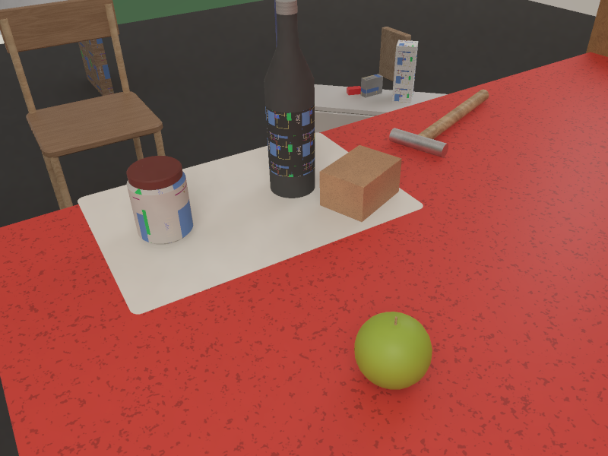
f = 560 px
The box at (359, 182) is at a depth of 82.9 cm.
The jar at (159, 199) is at a depth of 76.9 cm.
Pixel (211, 381) is at a depth of 61.2 cm.
Pixel (106, 23) is at a depth of 221.2 cm.
The hammer at (437, 128) is at a depth of 107.0 cm.
The bottle at (289, 110) is at a depth of 82.7 cm.
